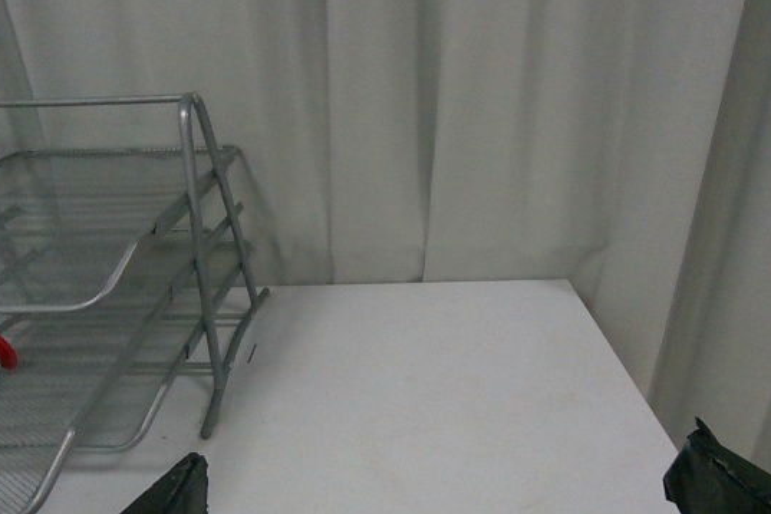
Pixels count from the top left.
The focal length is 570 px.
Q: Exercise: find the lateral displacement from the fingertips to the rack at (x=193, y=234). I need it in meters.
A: left by 0.158
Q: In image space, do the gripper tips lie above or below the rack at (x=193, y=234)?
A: below
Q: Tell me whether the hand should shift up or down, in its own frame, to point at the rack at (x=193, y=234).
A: down
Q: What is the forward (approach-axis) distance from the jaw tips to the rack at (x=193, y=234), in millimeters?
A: 371
